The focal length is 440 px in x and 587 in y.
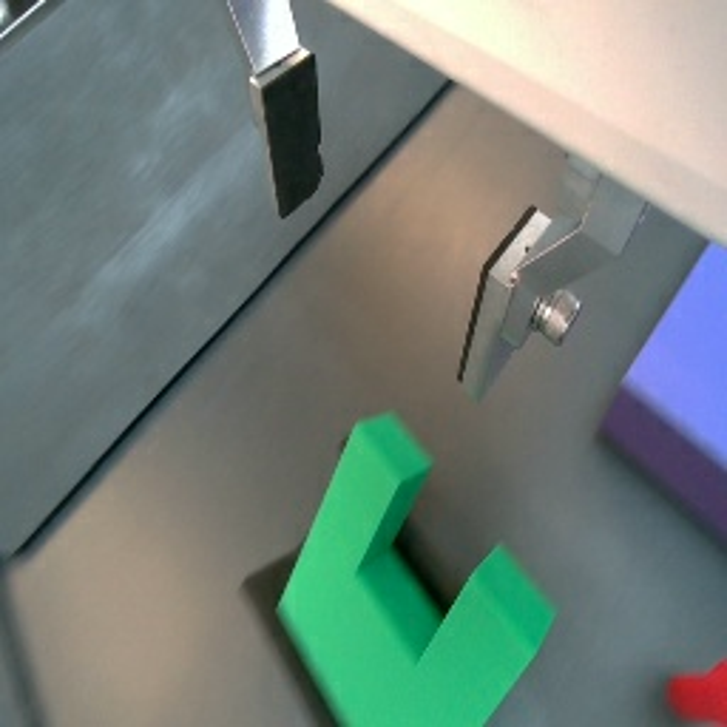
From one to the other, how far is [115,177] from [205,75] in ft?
0.298

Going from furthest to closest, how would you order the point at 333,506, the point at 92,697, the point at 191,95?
the point at 191,95
the point at 92,697
the point at 333,506

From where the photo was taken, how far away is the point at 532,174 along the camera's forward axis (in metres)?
0.354

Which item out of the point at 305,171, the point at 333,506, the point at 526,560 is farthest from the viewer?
the point at 526,560

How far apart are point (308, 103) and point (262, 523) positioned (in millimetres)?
213

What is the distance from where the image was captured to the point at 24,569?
321mm

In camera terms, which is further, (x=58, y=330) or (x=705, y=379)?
(x=58, y=330)

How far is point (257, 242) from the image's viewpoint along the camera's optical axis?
0.359m

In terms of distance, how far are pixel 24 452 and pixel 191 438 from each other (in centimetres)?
11.8

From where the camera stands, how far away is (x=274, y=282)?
1.209 feet

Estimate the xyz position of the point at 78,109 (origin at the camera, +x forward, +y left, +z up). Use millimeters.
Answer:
(317, 200, 137)

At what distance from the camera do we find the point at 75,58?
315 millimetres

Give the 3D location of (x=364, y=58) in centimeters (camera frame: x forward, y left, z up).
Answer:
(37.9, -0.8, 19.7)

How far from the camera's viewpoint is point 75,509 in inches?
12.99

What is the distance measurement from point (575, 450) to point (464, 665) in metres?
0.143

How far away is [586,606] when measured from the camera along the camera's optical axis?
242 millimetres

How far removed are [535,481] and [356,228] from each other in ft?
0.667

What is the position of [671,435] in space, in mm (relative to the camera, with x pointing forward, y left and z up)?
(222, -160, -28)

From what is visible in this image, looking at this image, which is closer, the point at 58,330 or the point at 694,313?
the point at 694,313

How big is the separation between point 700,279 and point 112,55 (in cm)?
39.9

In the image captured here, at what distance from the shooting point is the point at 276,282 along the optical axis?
0.368 m

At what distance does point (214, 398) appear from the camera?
1.114 feet
